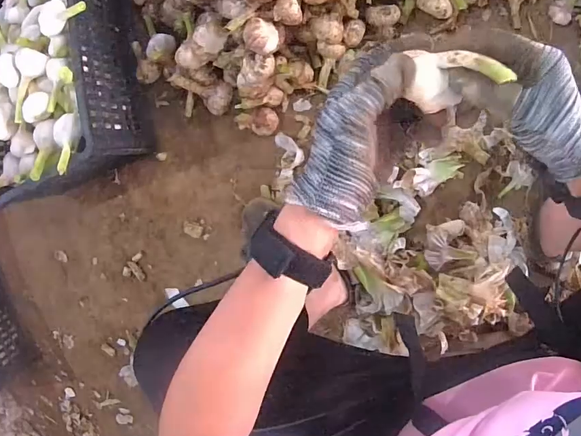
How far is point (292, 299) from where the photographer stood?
0.978 feet

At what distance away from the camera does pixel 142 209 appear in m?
0.802

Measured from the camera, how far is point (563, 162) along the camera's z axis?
0.796 feet

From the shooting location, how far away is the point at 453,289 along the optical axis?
655 millimetres

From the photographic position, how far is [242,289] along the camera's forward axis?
0.284 m

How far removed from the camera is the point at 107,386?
3.027 feet

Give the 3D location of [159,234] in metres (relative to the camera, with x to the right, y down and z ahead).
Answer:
(-0.264, 0.033, 0.803)

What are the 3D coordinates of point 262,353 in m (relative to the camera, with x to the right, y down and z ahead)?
(-0.023, 0.099, 0.294)

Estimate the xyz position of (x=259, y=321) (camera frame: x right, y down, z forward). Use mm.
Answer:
(-23, 72, 286)

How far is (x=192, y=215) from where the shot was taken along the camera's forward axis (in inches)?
30.96

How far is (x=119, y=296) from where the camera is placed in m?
0.840

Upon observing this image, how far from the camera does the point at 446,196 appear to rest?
0.704 meters
